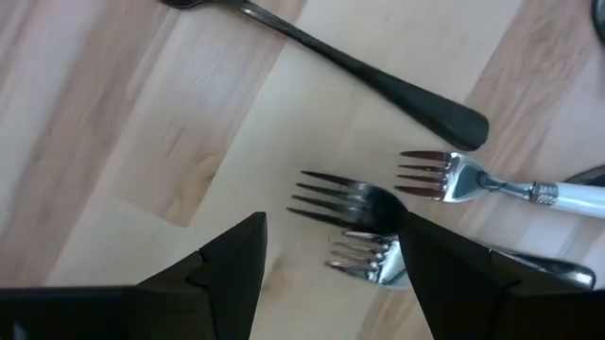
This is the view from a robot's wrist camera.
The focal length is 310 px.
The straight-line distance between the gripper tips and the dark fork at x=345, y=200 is 3.6 centimeters.
